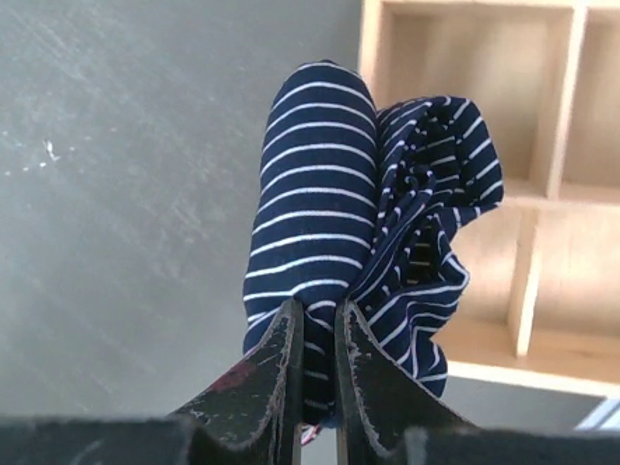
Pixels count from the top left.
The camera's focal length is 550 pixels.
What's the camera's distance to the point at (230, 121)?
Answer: around 11.4 inches
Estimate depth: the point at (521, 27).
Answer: around 9.6 inches
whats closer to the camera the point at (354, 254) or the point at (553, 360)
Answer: the point at (354, 254)
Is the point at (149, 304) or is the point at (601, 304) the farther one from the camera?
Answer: the point at (149, 304)
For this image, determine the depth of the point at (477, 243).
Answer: around 10.6 inches
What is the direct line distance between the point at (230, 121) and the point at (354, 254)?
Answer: around 6.7 inches
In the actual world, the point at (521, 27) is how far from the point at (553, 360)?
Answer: around 6.0 inches
